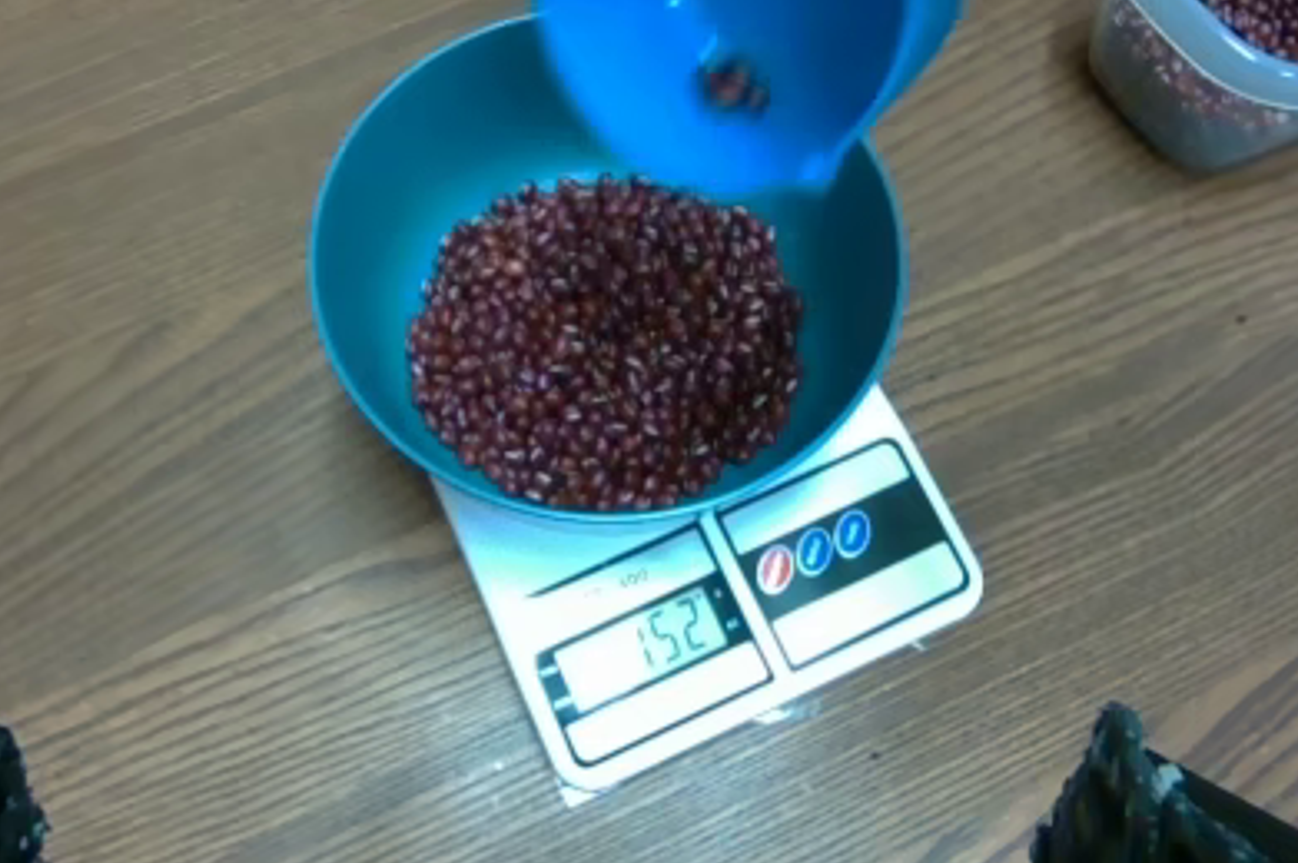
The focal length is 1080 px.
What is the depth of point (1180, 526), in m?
0.373
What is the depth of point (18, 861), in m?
0.094
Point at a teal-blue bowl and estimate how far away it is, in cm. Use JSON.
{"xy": [473, 127], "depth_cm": 35.5}
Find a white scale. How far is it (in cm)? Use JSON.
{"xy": [678, 622], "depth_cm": 34.4}
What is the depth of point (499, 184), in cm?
37.1
